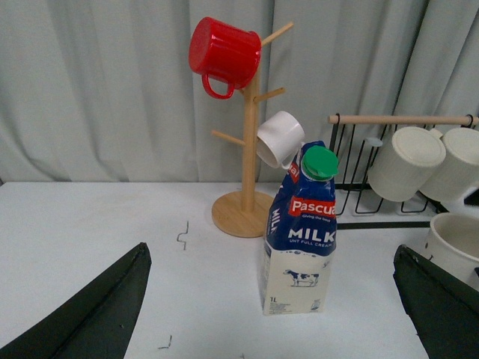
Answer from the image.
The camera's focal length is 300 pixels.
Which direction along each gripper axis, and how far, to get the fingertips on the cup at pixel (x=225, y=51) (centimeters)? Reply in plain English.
The TCP reaches the cup at pixel (x=225, y=51) after a tool-frame translation of 2.5 centimetres to the left, 2.9 centimetres up and 30.2 centimetres forward.
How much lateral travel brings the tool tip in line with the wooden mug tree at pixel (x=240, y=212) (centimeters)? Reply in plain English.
Something like 0.6 centimetres to the left.
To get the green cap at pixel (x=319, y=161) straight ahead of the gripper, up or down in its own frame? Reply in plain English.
In the gripper's own frame, pointing straight at the green cap at pixel (x=319, y=161) requires the gripper to move down.
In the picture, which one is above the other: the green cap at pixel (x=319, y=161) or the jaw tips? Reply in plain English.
In the picture, the green cap at pixel (x=319, y=161) is above the jaw tips.
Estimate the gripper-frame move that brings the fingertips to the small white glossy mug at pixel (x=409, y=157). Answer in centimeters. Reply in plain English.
It's 22.9 centimetres to the right, 10.5 centimetres down and 29.8 centimetres forward in the gripper's frame.
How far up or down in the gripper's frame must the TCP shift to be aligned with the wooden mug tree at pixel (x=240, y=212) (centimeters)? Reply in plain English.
For the arm to point straight at the wooden mug tree at pixel (x=240, y=212), its up/down shift in the gripper's frame is 23.5 centimetres down.
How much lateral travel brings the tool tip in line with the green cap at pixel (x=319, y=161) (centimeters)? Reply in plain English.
Something like 6.3 centimetres to the right.
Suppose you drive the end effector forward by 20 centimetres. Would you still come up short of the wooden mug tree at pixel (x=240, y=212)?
Yes
